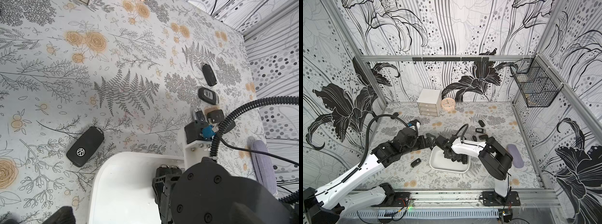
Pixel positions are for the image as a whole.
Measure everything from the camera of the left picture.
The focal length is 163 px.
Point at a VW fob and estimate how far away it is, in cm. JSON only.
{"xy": [85, 147], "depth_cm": 26.6}
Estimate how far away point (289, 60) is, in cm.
63.3
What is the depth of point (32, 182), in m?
0.235
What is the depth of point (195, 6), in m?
0.562
